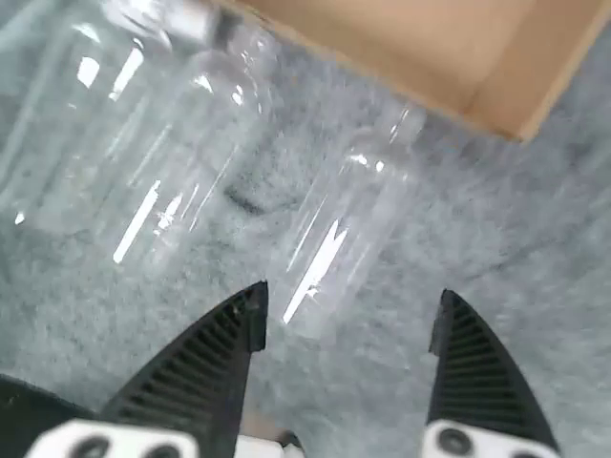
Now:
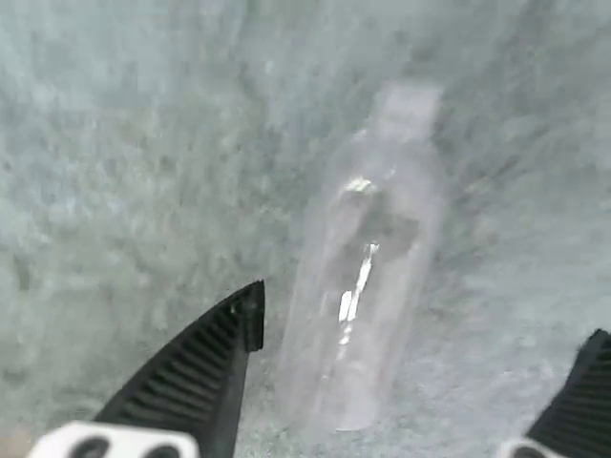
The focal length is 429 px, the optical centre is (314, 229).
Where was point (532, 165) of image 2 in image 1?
out of view
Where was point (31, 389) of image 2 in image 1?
[294, 406]
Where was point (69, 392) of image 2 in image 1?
[315, 416]
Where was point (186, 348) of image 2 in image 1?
on the gripper
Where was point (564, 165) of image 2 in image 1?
out of view
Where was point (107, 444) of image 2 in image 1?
on the gripper
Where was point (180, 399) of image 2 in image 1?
on the gripper
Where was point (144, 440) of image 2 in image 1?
on the gripper
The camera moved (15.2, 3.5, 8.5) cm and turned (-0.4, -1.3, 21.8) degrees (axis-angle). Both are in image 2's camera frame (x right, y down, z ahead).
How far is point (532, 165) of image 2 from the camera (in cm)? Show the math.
In image 1: out of view, so can't triangulate
Estimated depth: about 16.3 cm
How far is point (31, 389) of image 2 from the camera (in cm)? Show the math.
In image 1: (294, 406)
Lens distortion: small
Corrected for the turn = (294, 406) rotated by (0.4, 1.3, -21.8) degrees = (370, 396)
Parallax in x = 370 - 31 = 339 px
Pixels from centre = 370 - 314 = 56 px
Depth = (focal length * move right - pixels from centre * move ahead) / parallax = (429 * 15.2 - 56 * 8.5) / 339 = (6520.8 - 476) / 339 = 6044.8 / 339 = 17.8 cm
